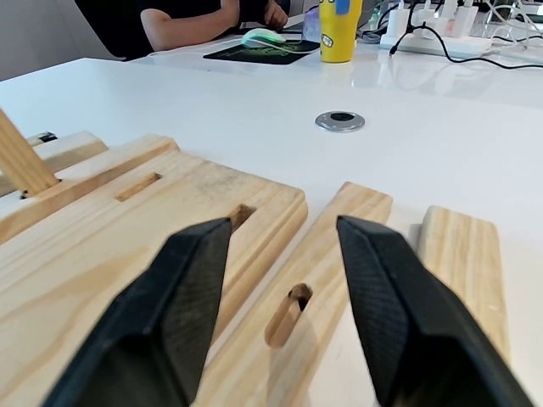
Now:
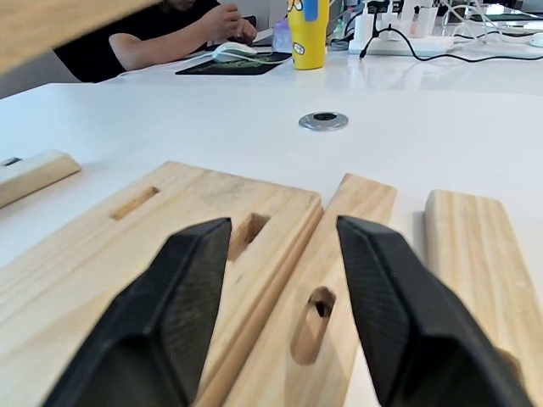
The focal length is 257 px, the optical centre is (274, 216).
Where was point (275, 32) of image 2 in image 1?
[306, 20]
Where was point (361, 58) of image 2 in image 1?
[391, 54]
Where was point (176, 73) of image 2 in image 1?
[204, 56]
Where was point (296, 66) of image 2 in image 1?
[323, 58]
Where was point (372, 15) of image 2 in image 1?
[407, 10]
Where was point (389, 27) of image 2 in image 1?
[423, 25]
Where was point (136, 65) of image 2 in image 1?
[165, 45]
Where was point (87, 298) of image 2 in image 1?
[93, 273]
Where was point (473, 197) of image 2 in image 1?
[469, 218]
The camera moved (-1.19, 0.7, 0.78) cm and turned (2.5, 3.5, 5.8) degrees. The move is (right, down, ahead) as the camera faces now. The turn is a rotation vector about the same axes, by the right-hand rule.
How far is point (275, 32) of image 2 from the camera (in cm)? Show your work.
Match in image 1: (306, 20)
Lens distortion: small
Corrected for the turn = (306, 20) rotated by (-2.5, -3.5, -5.8) degrees = (271, 36)
Disparity in x = 271 - 275 = -4 px, too small to triangulate
Estimated depth ≈ 73.1 cm
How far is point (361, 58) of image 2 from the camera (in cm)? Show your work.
Match in image 1: (391, 54)
Lens distortion: small
Corrected for the turn = (391, 54) rotated by (-2.5, -3.5, -5.8) degrees = (354, 63)
Disparity in x = 354 - 361 = -7 px, too small to triangulate
Estimated depth ≈ 58.7 cm
